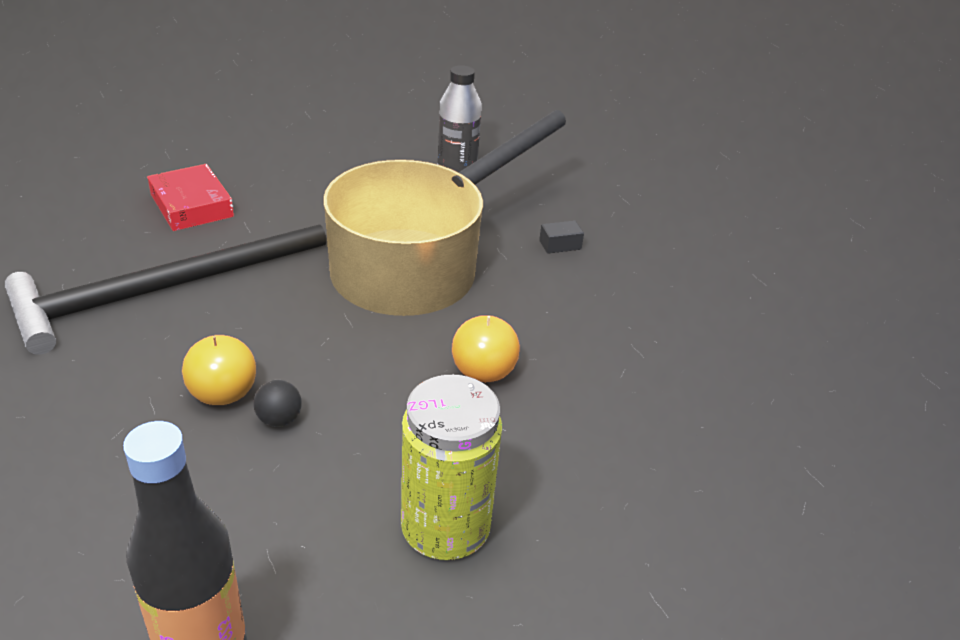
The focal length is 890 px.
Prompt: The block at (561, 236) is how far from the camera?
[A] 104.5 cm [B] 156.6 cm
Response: [A] 104.5 cm

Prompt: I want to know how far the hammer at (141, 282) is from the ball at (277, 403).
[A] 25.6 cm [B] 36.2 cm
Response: [A] 25.6 cm

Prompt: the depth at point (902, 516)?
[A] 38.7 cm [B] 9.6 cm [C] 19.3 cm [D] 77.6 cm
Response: [D] 77.6 cm

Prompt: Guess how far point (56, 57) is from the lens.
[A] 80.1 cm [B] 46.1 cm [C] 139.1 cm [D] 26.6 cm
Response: [C] 139.1 cm

